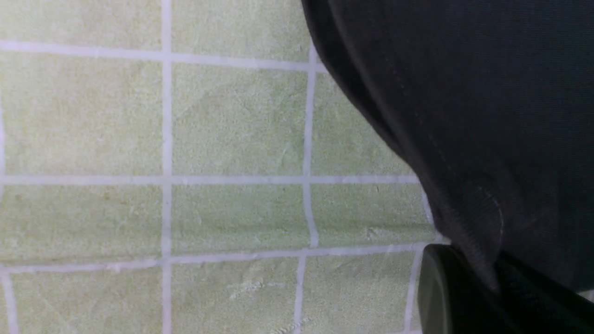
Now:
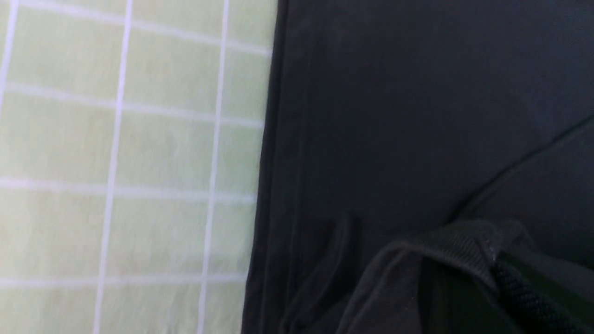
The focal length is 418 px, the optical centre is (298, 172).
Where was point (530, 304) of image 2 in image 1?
on the gripper
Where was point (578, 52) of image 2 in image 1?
out of view
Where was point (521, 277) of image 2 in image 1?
on the gripper
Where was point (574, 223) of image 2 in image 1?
out of view
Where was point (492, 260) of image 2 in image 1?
on the gripper
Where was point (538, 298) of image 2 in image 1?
on the gripper
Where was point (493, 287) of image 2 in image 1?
on the gripper
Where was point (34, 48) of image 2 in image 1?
out of view
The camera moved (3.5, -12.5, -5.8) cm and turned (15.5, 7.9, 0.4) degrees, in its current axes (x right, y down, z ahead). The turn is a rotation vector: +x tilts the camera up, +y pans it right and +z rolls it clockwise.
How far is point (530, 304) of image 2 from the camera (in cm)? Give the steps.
In image 1: it moves with the camera, so can't triangulate
Depth ≈ 8.8 cm
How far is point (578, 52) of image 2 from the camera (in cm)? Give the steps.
In image 1: out of view, so can't triangulate
Depth ≈ 31.3 cm
